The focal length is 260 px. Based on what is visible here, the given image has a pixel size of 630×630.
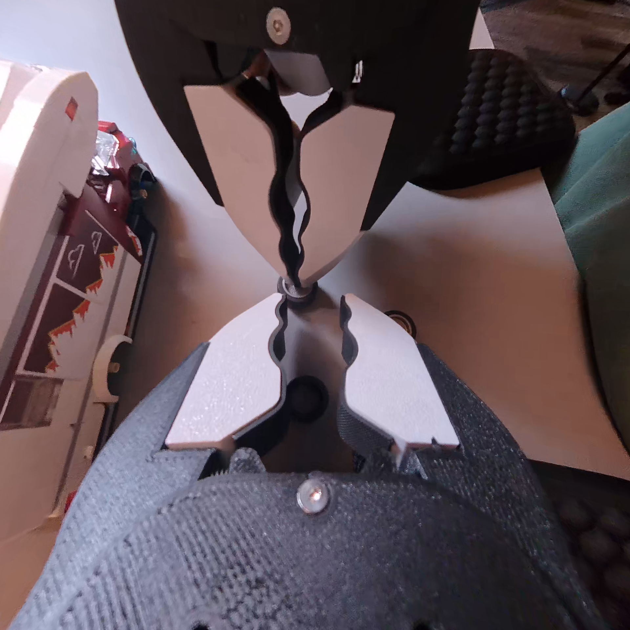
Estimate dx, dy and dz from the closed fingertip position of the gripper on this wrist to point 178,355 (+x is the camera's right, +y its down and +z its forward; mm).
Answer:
(-74, 31, -1)

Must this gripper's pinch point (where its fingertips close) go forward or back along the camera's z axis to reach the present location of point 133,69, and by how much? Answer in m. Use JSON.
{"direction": "forward", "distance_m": 0.060}

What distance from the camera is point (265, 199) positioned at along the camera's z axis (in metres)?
0.10

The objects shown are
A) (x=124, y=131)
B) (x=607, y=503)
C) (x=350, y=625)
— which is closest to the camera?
(x=350, y=625)

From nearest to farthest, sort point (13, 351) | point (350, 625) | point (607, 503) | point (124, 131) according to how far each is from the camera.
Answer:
point (350, 625)
point (13, 351)
point (607, 503)
point (124, 131)

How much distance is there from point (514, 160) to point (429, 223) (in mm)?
95

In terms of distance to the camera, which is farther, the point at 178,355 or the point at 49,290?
the point at 178,355

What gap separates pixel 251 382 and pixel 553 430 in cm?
18.4

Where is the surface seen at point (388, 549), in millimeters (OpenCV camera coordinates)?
(12, 38, 43)

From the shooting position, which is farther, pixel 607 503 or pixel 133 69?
pixel 133 69

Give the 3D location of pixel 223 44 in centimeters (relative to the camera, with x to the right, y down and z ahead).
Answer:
(-2.4, -7.0, 6.8)

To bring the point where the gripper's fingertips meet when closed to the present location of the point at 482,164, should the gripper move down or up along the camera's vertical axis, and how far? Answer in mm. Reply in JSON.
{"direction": "up", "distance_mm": 105}

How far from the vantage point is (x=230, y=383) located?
0.256 ft

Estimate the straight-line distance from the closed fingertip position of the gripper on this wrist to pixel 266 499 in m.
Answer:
0.10

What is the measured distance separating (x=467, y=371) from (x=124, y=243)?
0.664ft

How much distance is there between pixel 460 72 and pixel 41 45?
1.027ft

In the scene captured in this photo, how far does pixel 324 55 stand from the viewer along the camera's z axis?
6.5cm

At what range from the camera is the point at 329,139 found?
82mm

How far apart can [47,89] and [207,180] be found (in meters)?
0.06

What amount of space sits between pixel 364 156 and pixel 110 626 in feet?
0.37

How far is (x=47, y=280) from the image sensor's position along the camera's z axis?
9.0 centimetres

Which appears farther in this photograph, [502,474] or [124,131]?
[124,131]

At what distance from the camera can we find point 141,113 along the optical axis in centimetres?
19.2

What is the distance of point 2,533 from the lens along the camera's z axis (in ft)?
0.26

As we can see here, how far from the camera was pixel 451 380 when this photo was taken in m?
0.08

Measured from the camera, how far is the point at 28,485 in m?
0.09

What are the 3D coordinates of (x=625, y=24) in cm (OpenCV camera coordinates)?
(242.2, -226.6, 205.9)
